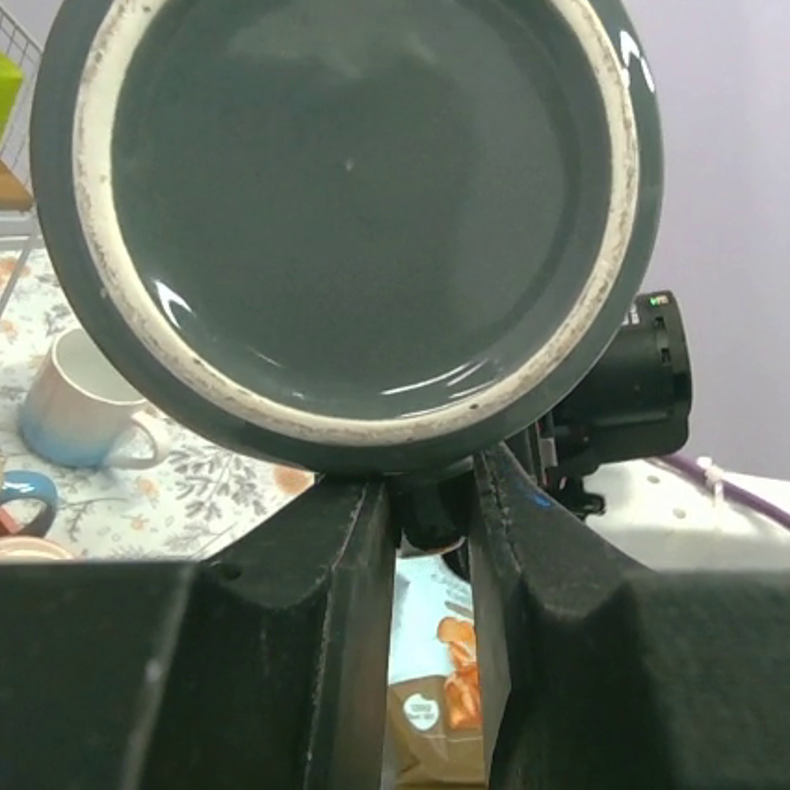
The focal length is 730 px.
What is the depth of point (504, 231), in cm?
9.9
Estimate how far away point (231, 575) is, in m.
0.071
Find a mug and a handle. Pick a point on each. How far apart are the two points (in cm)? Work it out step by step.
Mug: at (79, 409), depth ~ 55.7 cm
Handle: at (21, 484), depth ~ 43.2 cm
Offset across the image ~ 4.4 cm
Depth offset = 55.7 - 43.2 = 12.5 cm
Straight-line distance = sqrt(offset across the image**2 + depth offset**2) = sqrt(4.4**2 + 12.5**2) = 13.3 cm
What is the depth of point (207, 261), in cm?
9.4
